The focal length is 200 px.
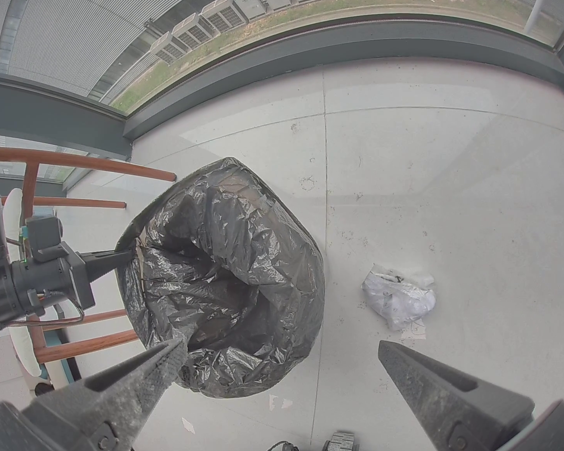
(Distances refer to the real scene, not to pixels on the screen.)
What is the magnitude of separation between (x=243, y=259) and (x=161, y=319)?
15.0 centimetres

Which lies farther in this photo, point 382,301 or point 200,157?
point 200,157

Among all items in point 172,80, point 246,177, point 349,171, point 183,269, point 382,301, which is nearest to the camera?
point 246,177

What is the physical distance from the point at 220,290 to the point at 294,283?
0.155 m

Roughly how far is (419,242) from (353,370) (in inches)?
11.37

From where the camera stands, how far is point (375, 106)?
361 millimetres

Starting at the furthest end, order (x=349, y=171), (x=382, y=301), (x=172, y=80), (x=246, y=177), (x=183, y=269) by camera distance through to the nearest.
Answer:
(x=172, y=80) > (x=349, y=171) > (x=382, y=301) > (x=183, y=269) > (x=246, y=177)

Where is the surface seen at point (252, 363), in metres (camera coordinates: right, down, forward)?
(-0.027, 0.127, 0.160)

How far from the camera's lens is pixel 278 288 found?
149 millimetres

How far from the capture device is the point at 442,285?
11.54 inches

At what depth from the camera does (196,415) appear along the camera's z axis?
0.519m

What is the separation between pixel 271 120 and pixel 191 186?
1.084 ft

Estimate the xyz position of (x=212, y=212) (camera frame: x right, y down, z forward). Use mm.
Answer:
(-69, -13, 195)

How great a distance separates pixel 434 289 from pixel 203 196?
0.396 meters

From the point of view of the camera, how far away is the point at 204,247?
21.9cm

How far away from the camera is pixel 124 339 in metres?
0.339

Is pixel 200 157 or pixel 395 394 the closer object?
pixel 395 394

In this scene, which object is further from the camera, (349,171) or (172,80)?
(172,80)

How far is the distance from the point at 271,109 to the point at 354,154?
9.12 inches

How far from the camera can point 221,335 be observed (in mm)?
226

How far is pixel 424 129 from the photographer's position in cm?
32.1

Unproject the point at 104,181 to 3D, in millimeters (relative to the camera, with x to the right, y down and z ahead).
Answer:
(-907, -248, 826)

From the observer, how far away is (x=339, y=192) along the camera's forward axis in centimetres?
38.2
